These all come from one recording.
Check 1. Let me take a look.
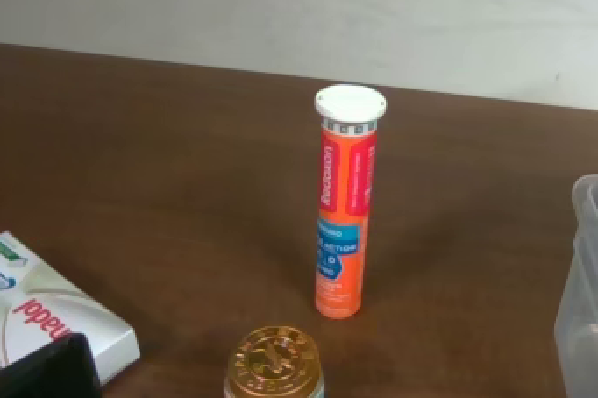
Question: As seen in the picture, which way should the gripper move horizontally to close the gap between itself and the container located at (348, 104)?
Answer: Left

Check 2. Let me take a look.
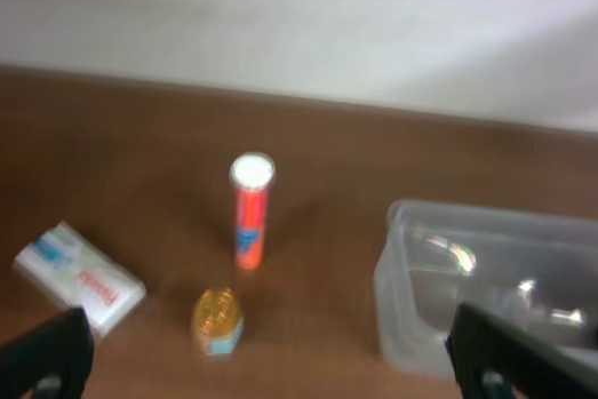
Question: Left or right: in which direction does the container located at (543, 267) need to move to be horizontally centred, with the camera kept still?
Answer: Left

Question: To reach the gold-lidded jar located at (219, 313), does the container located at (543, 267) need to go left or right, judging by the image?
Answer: Left

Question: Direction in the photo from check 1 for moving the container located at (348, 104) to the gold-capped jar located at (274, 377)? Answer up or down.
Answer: Down

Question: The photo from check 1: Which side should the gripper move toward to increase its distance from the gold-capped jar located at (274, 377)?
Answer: Right

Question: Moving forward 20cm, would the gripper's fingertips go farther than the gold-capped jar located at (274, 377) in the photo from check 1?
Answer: Yes

